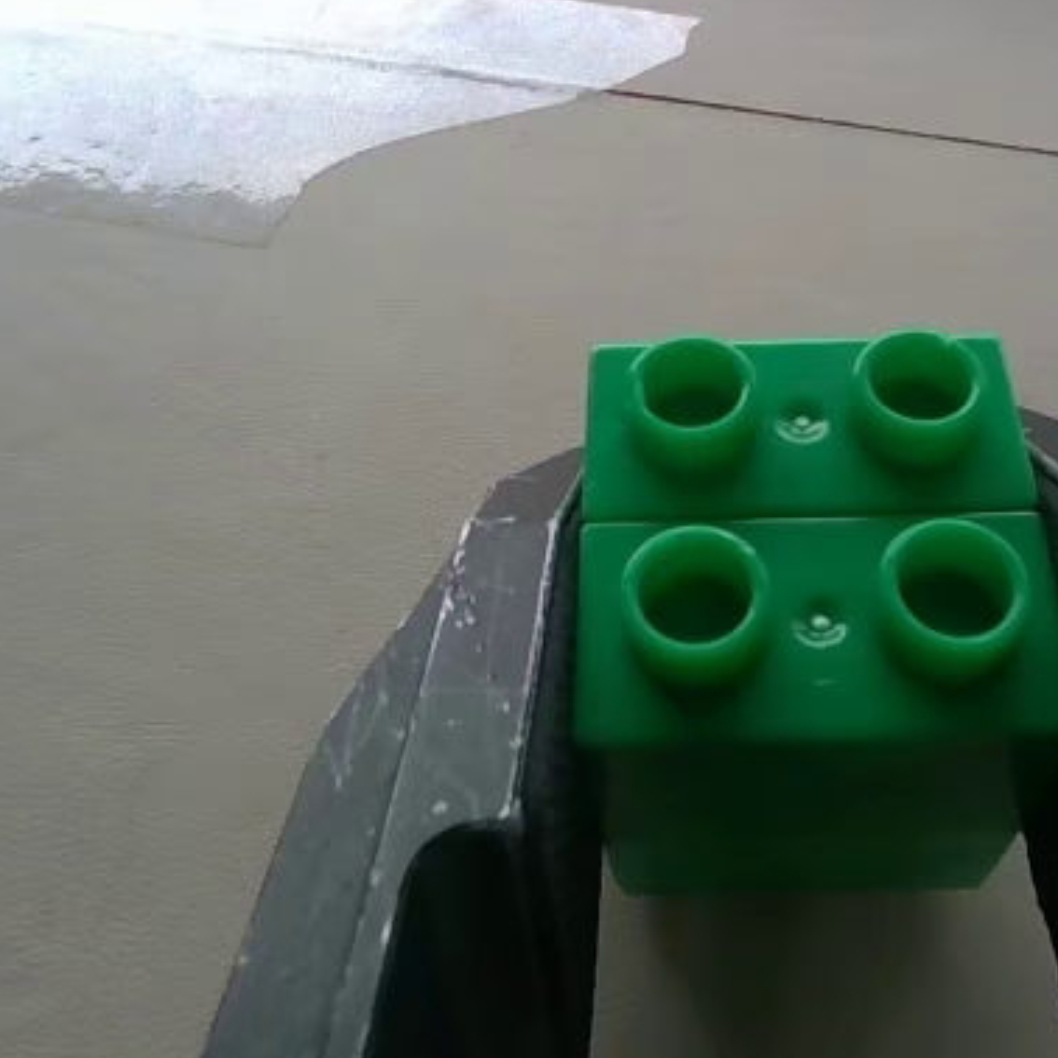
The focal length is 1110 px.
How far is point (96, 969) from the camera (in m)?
0.085
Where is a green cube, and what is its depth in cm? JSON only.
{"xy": [829, 698], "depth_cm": 6.8}
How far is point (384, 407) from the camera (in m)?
0.119
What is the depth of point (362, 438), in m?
0.117
